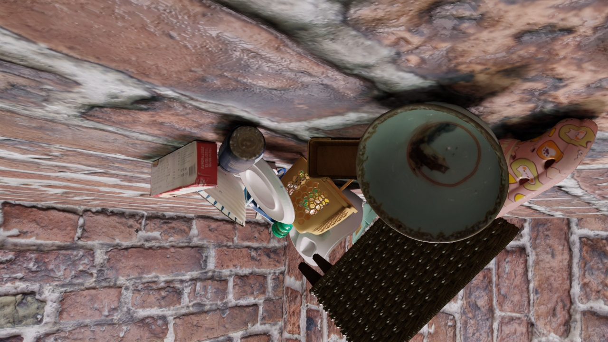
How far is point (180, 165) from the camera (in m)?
0.787
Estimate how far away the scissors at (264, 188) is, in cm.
96.0
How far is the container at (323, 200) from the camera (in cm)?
83.4
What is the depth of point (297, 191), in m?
1.018
